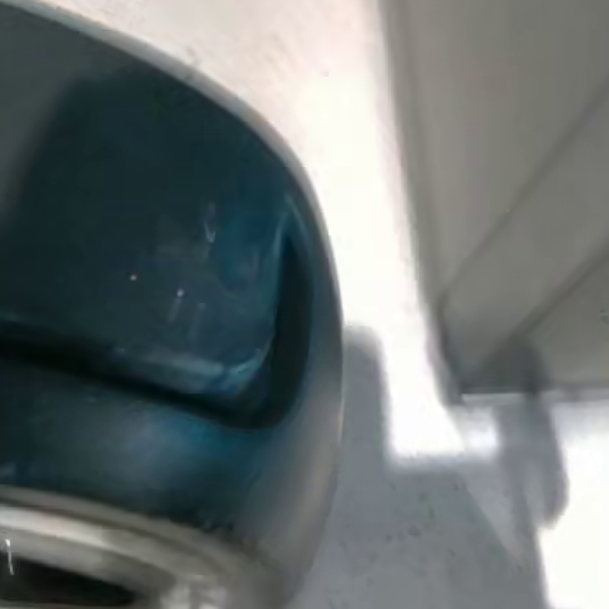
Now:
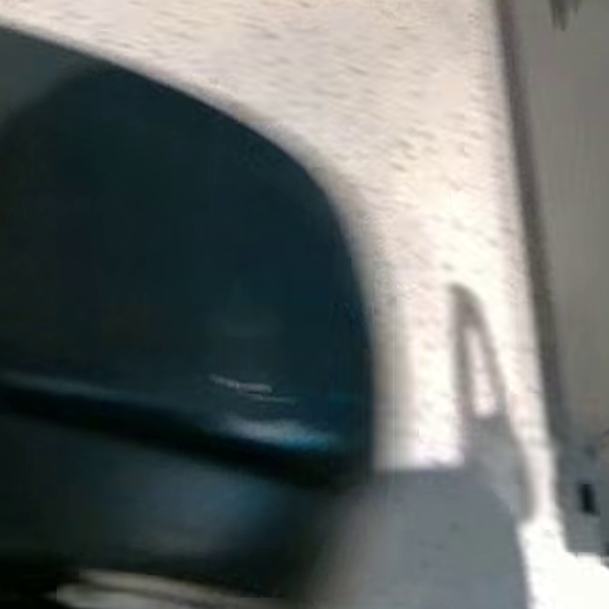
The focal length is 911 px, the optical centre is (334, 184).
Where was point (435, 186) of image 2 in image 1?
[308, 74]
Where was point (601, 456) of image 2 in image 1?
[466, 311]
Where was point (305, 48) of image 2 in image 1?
out of view
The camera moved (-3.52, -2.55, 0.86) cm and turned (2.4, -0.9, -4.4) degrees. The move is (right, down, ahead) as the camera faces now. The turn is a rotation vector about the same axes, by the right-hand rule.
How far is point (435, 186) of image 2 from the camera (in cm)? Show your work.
In image 1: (308, 74)
Lens distortion: small
With the camera's turn undone = (308, 74) rotated by (-2.4, 0.9, 4.4) degrees = (329, 111)
Shift in x = 329 - 435 = -106 px
Pixels from centre = 329 - 334 = -5 px
Depth = (focal length * move right - pixels from centre * move ahead) / shift = (911 * (-3.52) - (-5) * 0.86) / (-106) = (-3206.72 - (-4.3)) / (-106) = -3202.42 / (-106) = 30.2 cm
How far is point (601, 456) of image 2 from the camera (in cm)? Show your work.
In image 1: (466, 311)
Lens distortion: small
With the camera's turn undone = (466, 311) rotated by (-2.4, 0.9, 4.4) degrees = (470, 361)
Shift in x = 470 - 601 = -131 px
Pixels from centre = 470 - 334 = 136 px
Depth = (focal length * move right - pixels from centre * move ahead) / shift = (911 * (-3.52) - 136 * 0.86) / (-131) = (-3206.72 - 116.96) / (-131) = -3323.68 / (-131) = 25.4 cm
